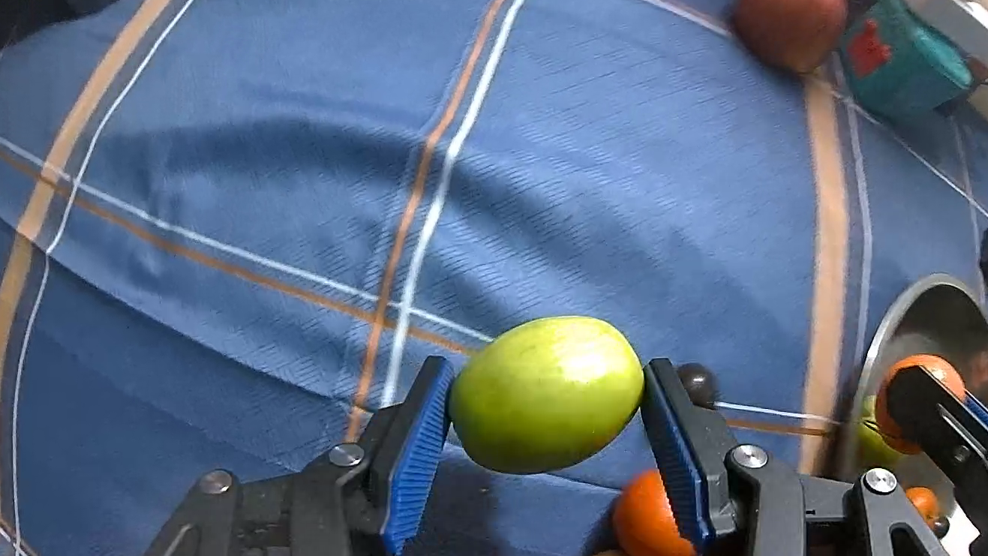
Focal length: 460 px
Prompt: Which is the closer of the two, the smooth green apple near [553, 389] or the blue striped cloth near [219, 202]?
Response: the smooth green apple

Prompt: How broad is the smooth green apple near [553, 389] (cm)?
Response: around 4.8cm

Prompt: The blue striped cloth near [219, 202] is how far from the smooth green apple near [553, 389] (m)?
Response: around 0.166m

